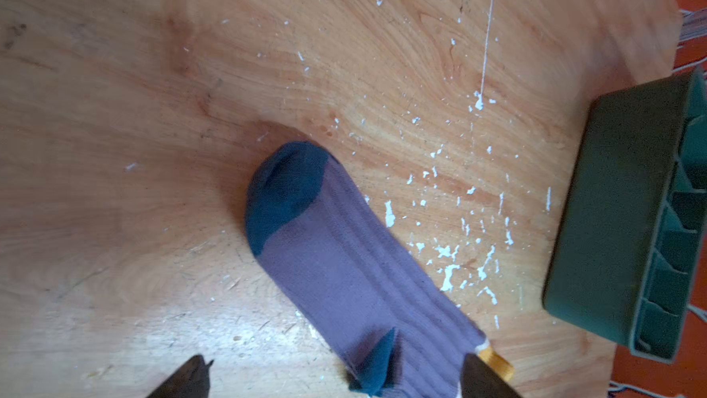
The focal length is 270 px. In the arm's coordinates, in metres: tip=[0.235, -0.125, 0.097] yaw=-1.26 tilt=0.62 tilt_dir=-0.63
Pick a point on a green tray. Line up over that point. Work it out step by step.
Green tray: at (628, 243)
Spot straight below the gripper: (259, 289)
Gap right in the image ≈ 0.378 m
Gap up in the image ≈ -0.001 m
Image right, in the arm's axes = (cos(yaw), sin(yaw)) = (cos(-1.26), sin(-1.26)) = (0.306, -0.952)
Image up, in the arm's axes = (-sin(yaw), cos(yaw)) = (0.952, 0.306)
Move = gap right · image right + gap up · image up = 0.378 · (0.306, -0.952) + (-0.001) · (0.952, 0.306) = (0.115, -0.360) m
New position = tip + move = (0.235, -0.125) + (0.115, -0.360) = (0.350, -0.485) m
Length of the move = √(0.115² + (-0.360)²) = 0.378 m
Lined up before moving (within 0.02 m)? 0.378 ≥ 0.02, so no
